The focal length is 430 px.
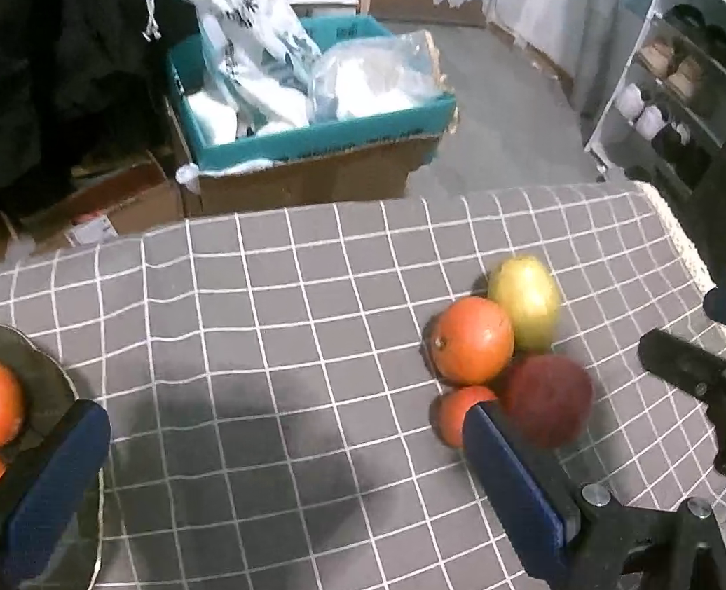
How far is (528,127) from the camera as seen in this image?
1.209 meters

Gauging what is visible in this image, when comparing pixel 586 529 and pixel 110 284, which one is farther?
pixel 110 284

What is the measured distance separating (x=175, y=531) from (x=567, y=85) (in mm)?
1793

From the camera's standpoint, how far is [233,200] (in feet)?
1.643

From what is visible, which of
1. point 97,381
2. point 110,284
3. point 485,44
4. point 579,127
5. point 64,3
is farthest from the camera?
point 485,44

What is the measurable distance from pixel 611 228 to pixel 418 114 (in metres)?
0.280

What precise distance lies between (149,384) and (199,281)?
0.086 metres

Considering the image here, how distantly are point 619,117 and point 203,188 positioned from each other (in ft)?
3.930

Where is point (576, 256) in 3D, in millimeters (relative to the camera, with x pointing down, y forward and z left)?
(-37, 409, -225)

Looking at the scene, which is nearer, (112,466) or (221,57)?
(112,466)

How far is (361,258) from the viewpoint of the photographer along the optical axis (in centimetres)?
35.2

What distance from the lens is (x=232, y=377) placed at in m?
0.271

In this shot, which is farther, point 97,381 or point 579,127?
point 579,127

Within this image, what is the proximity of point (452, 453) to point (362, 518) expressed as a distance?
0.264 feet

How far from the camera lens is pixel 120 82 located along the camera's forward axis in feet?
1.493

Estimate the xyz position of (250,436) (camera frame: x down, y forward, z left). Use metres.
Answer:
(0.090, 0.255, 0.068)

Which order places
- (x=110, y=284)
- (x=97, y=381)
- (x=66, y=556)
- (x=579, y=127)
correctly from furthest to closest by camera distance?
1. (x=579, y=127)
2. (x=110, y=284)
3. (x=97, y=381)
4. (x=66, y=556)

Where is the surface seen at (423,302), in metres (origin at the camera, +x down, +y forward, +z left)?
(0.006, 0.350, -0.050)

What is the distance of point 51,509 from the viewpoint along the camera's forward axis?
0.204 ft

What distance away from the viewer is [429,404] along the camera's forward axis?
307mm

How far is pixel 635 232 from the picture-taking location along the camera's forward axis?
0.433 metres

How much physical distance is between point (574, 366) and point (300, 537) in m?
0.210

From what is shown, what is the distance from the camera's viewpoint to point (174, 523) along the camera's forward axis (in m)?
0.208
